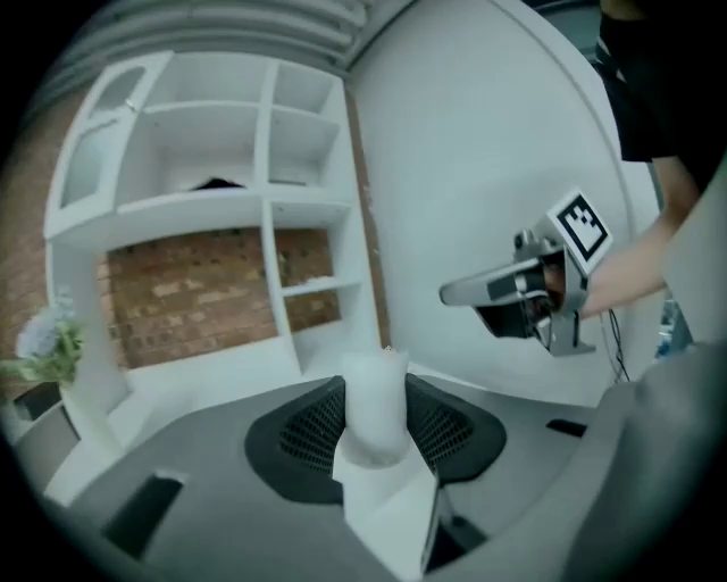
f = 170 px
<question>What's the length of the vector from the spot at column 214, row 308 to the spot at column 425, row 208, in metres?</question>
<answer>0.918 metres</answer>
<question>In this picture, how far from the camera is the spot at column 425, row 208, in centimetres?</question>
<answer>66.1 centimetres</answer>
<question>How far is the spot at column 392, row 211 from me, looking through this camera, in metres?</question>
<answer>0.809 metres</answer>
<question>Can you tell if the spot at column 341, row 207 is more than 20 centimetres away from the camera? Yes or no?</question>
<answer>Yes</answer>
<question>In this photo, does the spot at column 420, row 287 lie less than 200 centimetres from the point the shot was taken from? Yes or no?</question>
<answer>Yes</answer>
